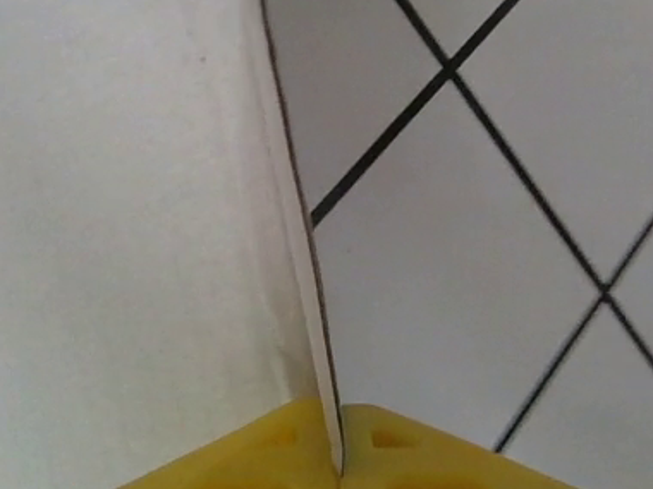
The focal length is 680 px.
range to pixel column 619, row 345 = 244 millimetres
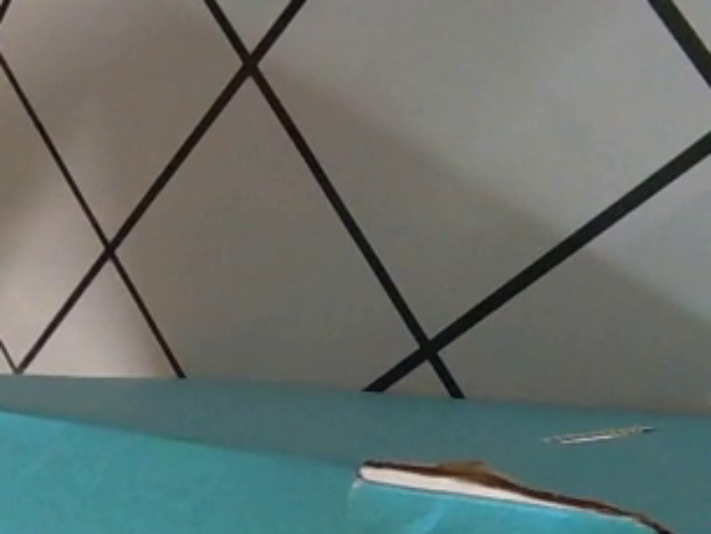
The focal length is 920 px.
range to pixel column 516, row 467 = 111 millimetres
